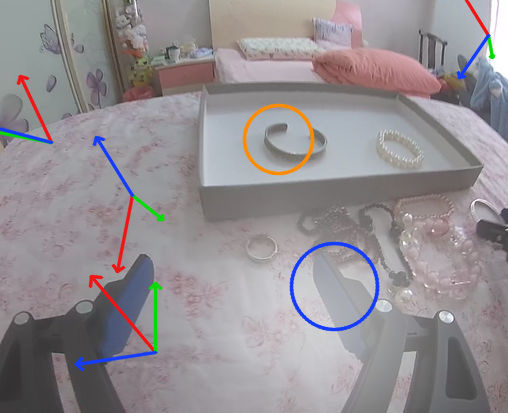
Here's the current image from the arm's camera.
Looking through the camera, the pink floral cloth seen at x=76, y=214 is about 18 centimetres away.
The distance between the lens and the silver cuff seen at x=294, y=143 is 25 centimetres.
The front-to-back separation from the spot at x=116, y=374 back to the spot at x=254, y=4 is 143 centimetres.
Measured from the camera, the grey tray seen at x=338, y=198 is 18 centimetres away.
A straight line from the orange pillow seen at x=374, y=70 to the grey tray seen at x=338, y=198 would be 120 centimetres long.
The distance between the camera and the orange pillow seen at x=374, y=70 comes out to 99 centimetres.
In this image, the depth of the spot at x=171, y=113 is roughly 31 centimetres.
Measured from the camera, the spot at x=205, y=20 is 159 centimetres away.
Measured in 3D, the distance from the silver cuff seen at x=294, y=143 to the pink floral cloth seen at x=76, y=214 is 23 centimetres.
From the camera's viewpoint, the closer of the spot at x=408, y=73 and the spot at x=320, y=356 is the spot at x=320, y=356.
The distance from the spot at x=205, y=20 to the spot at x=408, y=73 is 163 centimetres.
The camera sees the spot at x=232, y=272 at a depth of 15 centimetres.
